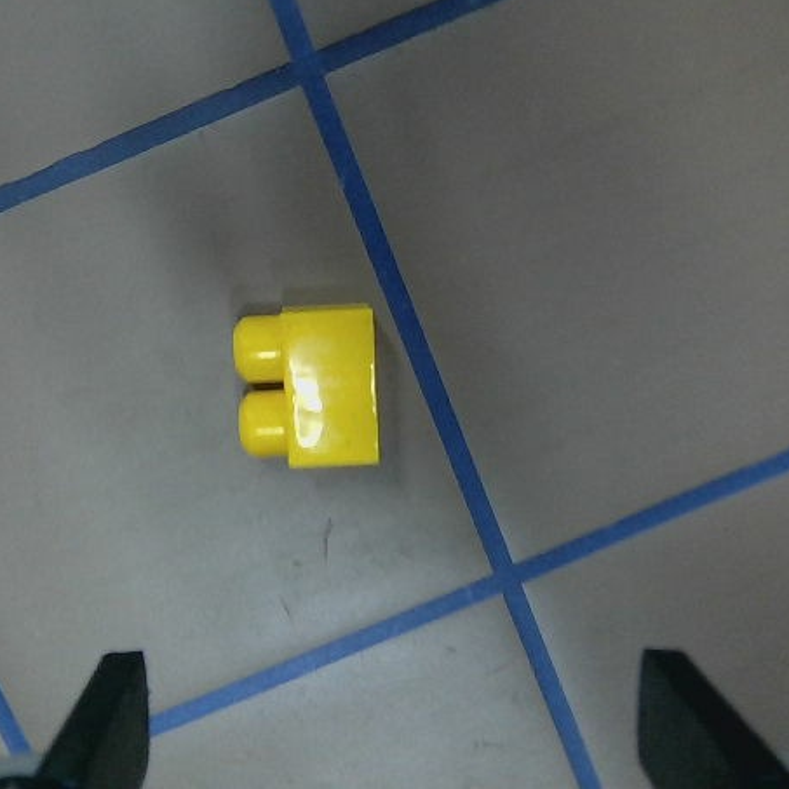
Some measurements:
Do the fingers need to come up or go down in the wrist cam's view to aim at the yellow block?
=> It's up.
In which direction and by how much should the end effector translate sideways to align with the yellow block? Report lengths in cm.
=> 2.2 cm left to line up with the yellow block.
Is the yellow block beyond where the jaws end up after a 8.7 cm advance along their pointing direction?
=> yep
